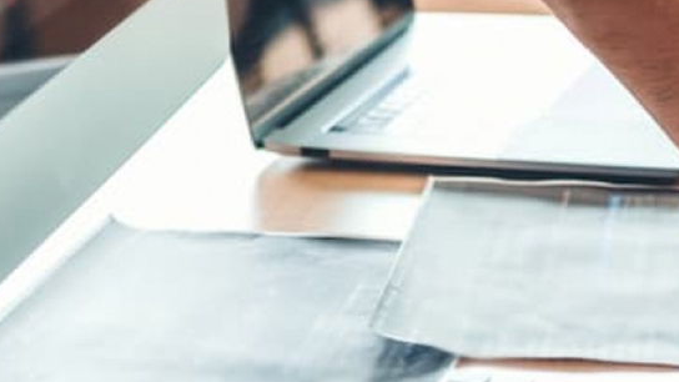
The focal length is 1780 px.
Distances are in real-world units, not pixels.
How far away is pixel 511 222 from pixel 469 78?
275 millimetres

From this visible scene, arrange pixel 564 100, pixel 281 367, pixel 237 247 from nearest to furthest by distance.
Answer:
pixel 281 367 → pixel 237 247 → pixel 564 100

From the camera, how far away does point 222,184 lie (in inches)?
46.6

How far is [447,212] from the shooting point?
1095 mm

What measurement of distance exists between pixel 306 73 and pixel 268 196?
155 mm

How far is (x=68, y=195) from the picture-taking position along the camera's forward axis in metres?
0.87

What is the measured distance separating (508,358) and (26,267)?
301 mm

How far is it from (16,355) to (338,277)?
0.64 feet

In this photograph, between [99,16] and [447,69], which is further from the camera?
[447,69]

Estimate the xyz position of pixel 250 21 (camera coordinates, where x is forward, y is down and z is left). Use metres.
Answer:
(1.21, -0.11, 0.06)

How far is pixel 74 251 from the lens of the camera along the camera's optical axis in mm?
1058

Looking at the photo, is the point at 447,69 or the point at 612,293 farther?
the point at 447,69

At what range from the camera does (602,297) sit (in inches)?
38.5

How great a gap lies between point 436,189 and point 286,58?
19 centimetres

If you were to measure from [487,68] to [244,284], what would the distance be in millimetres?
412

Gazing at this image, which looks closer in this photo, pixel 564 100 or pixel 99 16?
pixel 99 16

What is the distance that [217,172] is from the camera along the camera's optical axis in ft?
3.96

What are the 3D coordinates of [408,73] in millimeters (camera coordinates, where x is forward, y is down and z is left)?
(1354, -89, -53)

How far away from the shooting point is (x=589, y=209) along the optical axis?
1103 mm

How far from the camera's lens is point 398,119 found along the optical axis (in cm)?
125

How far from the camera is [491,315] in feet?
3.14

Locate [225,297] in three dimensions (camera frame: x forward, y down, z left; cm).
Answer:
(99, 6, 6)

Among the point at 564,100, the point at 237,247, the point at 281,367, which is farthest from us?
the point at 564,100
